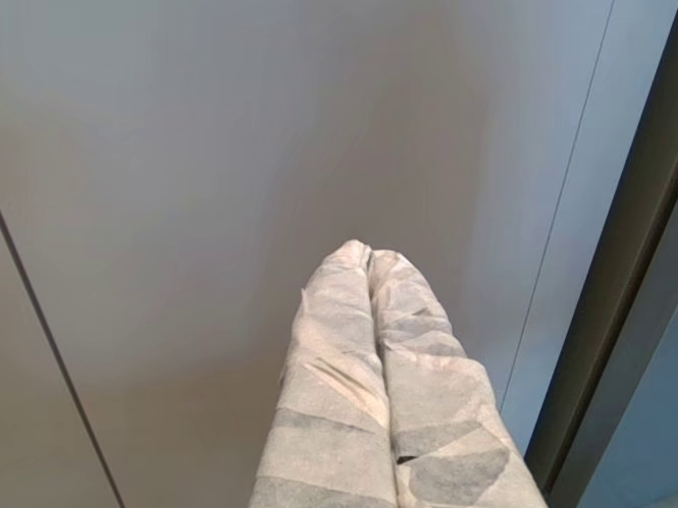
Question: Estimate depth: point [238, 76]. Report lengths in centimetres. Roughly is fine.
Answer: 43 centimetres

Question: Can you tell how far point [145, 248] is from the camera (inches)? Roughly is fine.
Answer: 19 inches

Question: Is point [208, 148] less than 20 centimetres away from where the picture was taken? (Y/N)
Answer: N

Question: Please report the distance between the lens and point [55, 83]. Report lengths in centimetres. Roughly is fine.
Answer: 39 centimetres

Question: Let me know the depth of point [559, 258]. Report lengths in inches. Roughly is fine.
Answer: 27 inches

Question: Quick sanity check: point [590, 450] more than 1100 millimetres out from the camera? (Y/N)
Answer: N

